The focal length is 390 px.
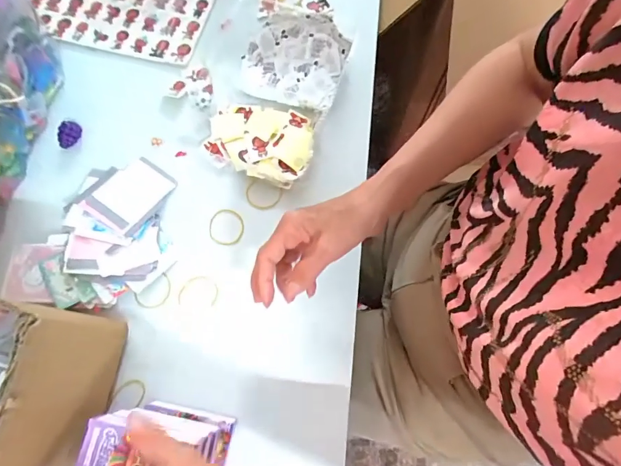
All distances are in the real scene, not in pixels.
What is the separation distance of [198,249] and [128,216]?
87 mm

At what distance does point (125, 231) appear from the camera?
1.446 ft

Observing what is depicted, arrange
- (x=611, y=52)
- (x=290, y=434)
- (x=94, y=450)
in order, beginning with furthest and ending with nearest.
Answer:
(x=290, y=434)
(x=94, y=450)
(x=611, y=52)

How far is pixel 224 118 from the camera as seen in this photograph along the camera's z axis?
0.494m

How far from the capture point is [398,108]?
2.252ft

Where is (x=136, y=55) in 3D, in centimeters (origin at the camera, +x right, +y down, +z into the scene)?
(-24.0, -24.5, 53.9)

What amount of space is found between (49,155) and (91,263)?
0.174m

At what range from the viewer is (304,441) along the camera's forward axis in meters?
0.399

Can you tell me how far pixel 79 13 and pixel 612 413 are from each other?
2.392 ft

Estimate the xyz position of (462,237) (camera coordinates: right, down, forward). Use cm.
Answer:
(14.5, 0.4, 37.4)

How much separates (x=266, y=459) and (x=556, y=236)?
1.099 ft

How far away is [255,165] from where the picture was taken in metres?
0.465

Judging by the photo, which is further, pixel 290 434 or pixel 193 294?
pixel 193 294

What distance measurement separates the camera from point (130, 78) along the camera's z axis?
1.724 feet

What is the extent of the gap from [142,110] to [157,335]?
0.285m

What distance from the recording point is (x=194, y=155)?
0.489m

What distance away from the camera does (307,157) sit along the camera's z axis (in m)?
0.475

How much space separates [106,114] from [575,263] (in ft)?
1.754

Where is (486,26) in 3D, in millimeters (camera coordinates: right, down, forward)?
(258, -303, 573)

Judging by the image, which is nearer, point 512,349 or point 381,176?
point 512,349

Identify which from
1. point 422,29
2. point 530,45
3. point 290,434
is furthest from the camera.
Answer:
point 422,29

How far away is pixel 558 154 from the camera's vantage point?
25.8cm

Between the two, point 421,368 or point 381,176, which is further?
point 421,368
